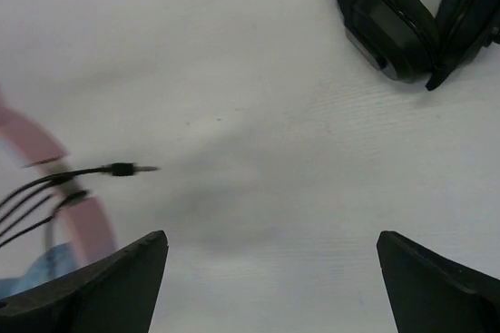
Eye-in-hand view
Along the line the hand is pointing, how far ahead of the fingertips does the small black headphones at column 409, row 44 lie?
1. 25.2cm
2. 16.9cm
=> 2.
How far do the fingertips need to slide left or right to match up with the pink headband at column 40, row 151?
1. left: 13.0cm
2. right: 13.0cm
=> 1.
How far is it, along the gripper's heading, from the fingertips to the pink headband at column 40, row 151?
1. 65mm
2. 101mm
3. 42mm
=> 1.
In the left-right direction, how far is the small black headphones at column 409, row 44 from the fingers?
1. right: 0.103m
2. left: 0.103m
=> 1.
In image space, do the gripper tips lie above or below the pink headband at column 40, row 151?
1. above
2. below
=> 2.
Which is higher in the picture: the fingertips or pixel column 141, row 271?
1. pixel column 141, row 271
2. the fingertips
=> 2.
